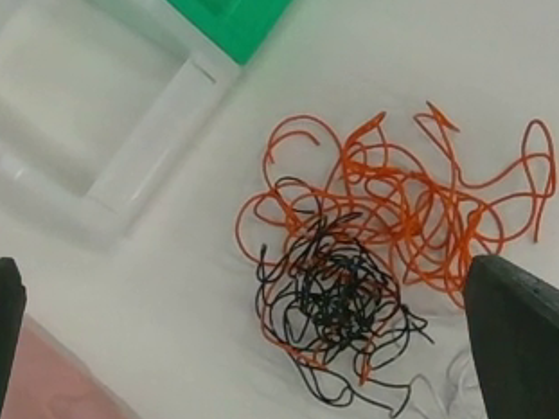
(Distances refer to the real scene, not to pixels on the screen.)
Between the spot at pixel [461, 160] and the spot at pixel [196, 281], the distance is 15.8 cm.
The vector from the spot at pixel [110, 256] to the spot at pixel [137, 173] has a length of 5.9 cm.
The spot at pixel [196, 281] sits 43.4 cm from the camera.
